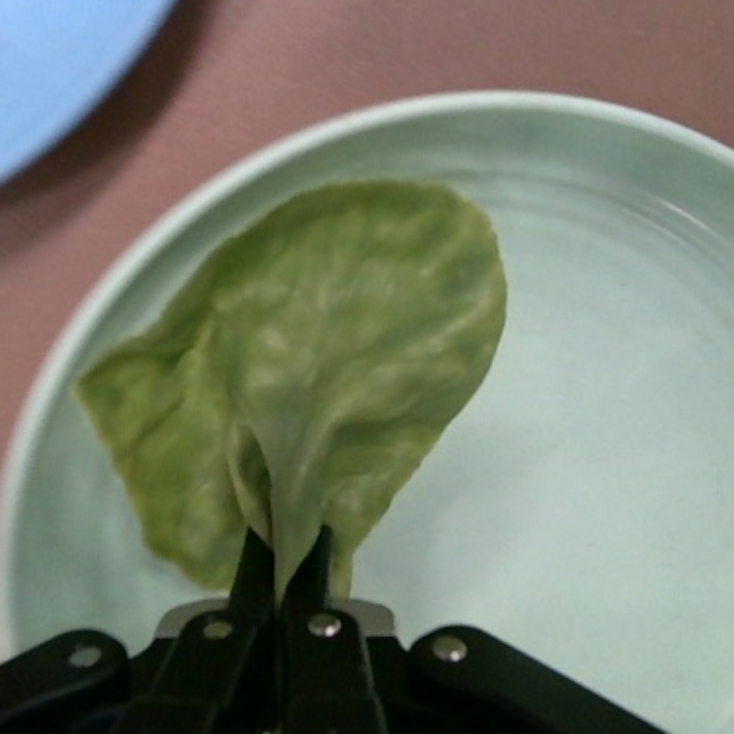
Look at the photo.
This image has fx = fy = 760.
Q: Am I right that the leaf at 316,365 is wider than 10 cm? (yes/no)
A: no
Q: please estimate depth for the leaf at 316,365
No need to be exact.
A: 0.15 m
